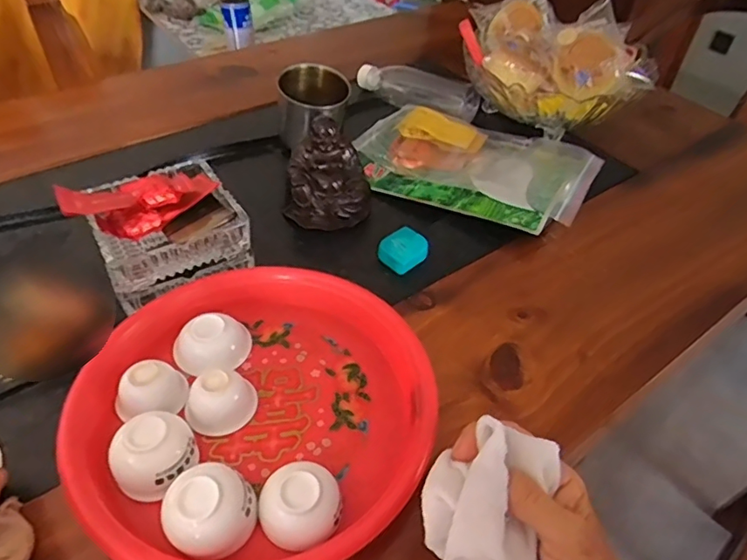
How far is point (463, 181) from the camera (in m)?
0.621
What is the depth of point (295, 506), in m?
0.328
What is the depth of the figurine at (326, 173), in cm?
57.5
